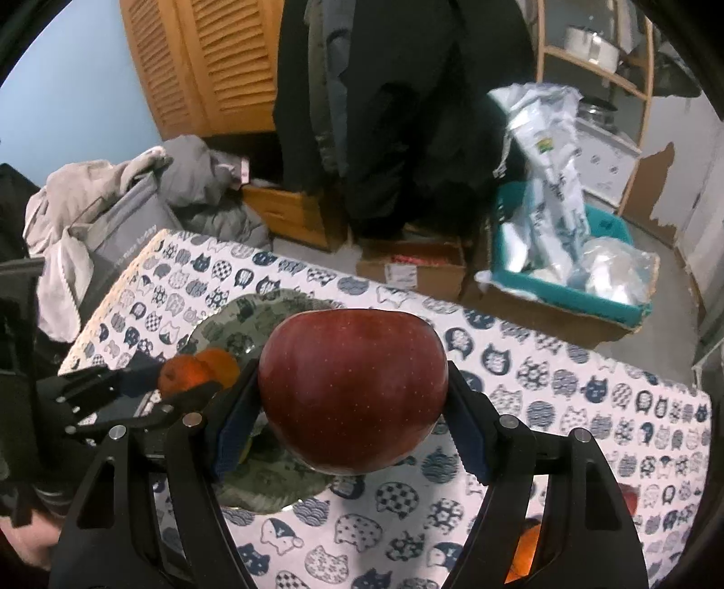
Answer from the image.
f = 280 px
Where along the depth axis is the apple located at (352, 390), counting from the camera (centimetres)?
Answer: 8.1cm
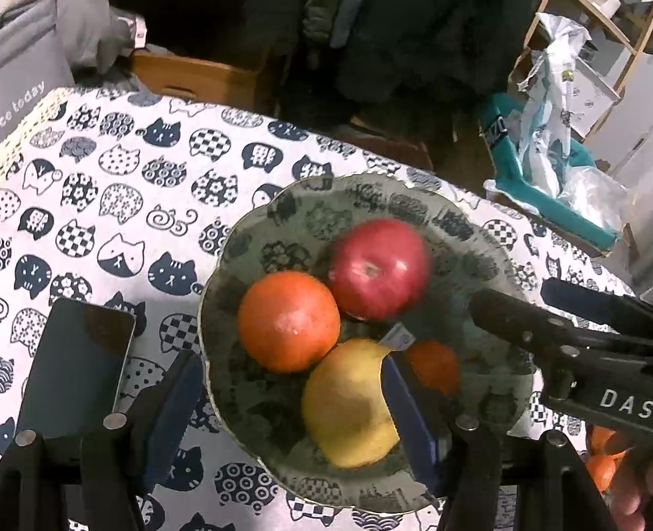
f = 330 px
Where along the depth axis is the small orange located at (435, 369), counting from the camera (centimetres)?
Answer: 21.0cm
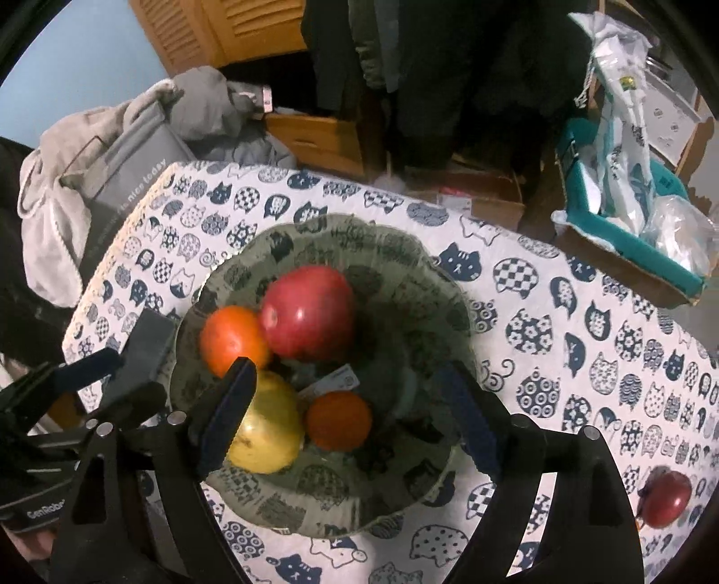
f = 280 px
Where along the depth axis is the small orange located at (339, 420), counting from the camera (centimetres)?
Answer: 16.7cm
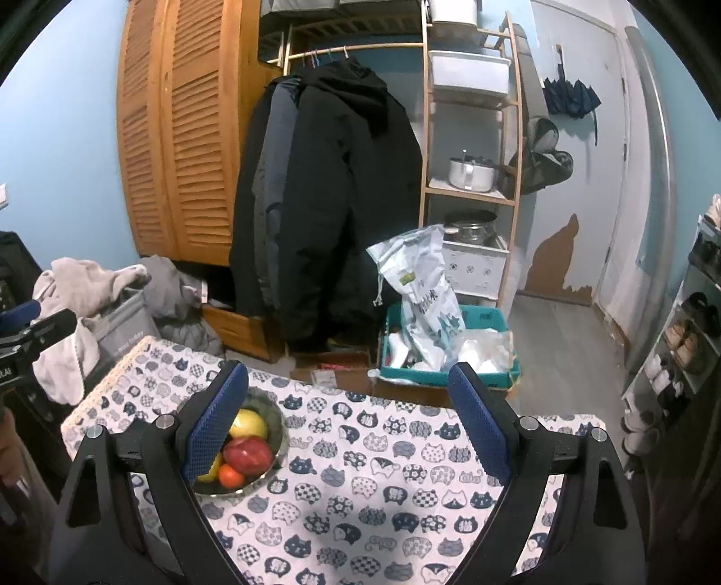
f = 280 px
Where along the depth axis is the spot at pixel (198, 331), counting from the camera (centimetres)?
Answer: 101.8cm
